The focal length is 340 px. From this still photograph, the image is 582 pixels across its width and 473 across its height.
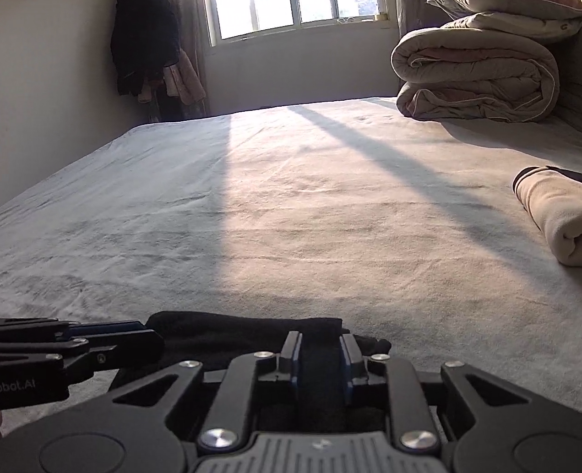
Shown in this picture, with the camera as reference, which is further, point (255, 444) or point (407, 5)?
point (407, 5)

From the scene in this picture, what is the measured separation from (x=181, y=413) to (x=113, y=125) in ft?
8.963

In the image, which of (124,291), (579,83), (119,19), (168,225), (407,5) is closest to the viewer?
(124,291)

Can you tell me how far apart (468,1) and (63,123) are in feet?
7.466

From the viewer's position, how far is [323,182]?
506mm

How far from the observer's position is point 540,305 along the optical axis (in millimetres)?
210

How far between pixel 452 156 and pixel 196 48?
8.223 ft

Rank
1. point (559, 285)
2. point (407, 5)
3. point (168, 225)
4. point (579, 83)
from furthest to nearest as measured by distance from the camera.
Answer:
point (407, 5), point (579, 83), point (168, 225), point (559, 285)

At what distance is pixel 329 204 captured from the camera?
16.85 inches

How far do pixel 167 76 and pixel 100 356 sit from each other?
264.0 cm

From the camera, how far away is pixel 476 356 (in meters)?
0.186

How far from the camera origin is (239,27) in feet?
7.821

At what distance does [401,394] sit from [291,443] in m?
0.029

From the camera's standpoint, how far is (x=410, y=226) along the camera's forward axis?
1.147 ft

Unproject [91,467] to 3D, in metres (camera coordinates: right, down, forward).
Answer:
(-0.035, 0.038, 0.041)

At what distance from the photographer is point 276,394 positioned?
0.087 meters

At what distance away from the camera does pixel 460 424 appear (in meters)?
0.059

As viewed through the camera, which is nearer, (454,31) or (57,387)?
(57,387)

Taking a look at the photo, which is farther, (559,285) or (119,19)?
(119,19)

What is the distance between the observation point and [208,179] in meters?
0.623

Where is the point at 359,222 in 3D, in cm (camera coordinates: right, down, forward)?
(7.7, -1.6, 37.7)

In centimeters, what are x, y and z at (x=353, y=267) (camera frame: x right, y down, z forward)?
(5.6, 2.8, 30.4)

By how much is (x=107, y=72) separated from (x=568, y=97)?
2759mm
